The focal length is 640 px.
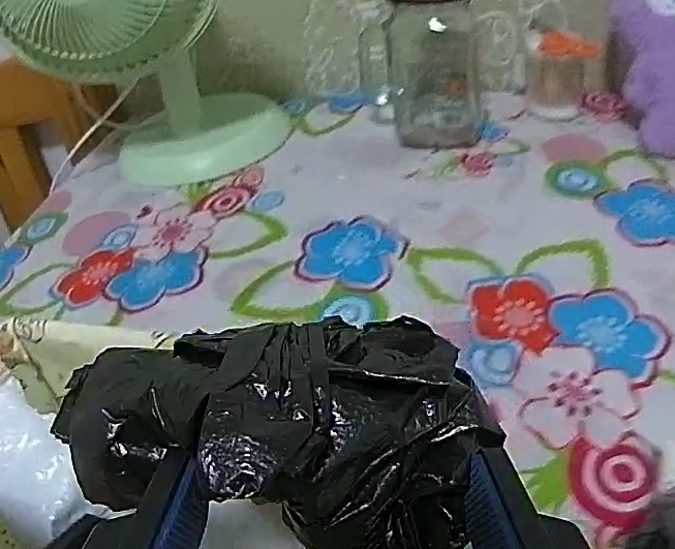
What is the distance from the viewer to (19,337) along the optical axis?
0.252 metres

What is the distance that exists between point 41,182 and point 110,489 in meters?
0.761

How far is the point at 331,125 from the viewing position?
0.601m

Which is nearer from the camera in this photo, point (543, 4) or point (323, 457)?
point (323, 457)

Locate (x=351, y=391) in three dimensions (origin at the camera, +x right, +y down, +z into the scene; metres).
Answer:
(0.003, 0.021, 0.115)

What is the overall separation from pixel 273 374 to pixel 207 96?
1.953ft

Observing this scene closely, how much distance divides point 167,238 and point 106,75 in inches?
5.76

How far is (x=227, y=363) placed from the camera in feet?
0.394

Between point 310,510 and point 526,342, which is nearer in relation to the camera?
point 310,510

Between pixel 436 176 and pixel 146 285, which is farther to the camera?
pixel 436 176

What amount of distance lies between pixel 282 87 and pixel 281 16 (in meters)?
0.082

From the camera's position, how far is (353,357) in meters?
0.122

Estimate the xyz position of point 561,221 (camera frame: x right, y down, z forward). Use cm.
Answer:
(15.6, -3.8, 42.4)

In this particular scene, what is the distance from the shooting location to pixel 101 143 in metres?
0.664

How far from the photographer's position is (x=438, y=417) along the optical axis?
11.4 centimetres

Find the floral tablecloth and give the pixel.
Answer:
(546,235)

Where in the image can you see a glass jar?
(434,58)

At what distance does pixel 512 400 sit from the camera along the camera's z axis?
30.5cm

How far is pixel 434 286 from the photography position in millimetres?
381
